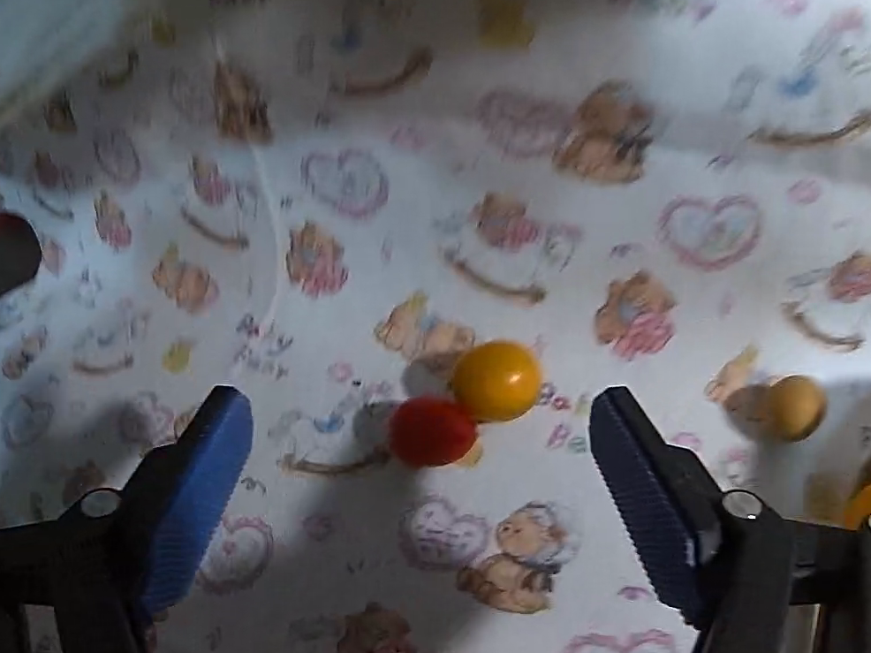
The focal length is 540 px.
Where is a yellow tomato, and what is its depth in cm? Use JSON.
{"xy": [497, 380], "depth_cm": 16.9}
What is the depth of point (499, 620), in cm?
13.0
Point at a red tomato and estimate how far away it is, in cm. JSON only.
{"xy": [433, 431], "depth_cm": 16.5}
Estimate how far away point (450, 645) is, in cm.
12.6
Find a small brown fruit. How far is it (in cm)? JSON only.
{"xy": [795, 406], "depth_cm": 14.4}
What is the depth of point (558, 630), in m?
0.125
